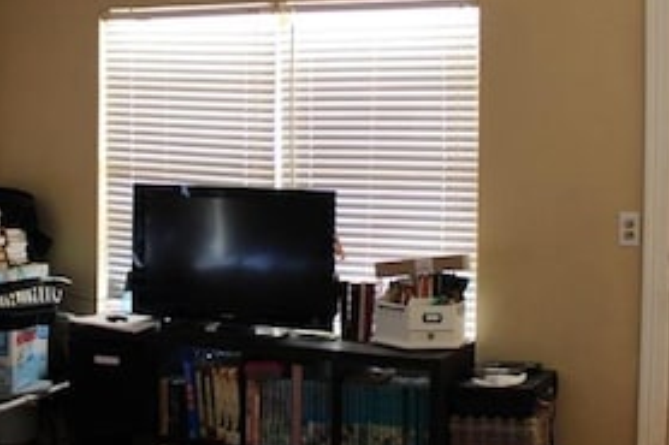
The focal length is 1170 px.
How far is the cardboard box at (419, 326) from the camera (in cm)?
384.4
